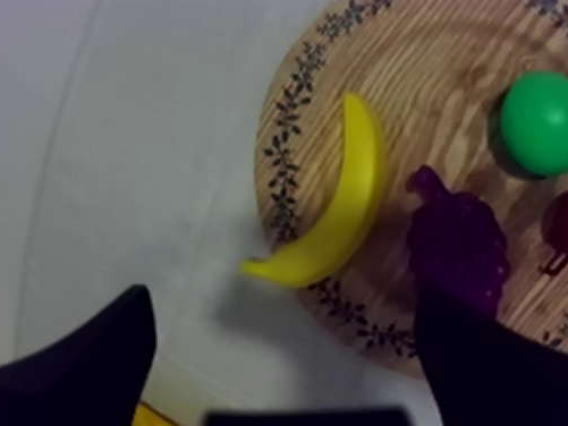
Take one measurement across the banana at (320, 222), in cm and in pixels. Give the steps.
Physical size ≈ 13.5 cm
Endpoints: (282, 285), (380, 124)
Size in the image = sqrt((380 - 282)^2 + (285 - 124)^2) = 188 px
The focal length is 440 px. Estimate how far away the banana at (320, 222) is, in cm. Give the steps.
Distance = focal length * physical size / size in the image = 440 * 13.5 / 188 = 31.6 cm
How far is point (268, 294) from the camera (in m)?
0.360
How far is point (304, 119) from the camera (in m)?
0.324
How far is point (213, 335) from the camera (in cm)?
38.2
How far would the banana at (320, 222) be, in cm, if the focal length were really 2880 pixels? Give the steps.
Distance = focal length * physical size / size in the image = 2880 * 13.5 / 188 = 206.8 cm
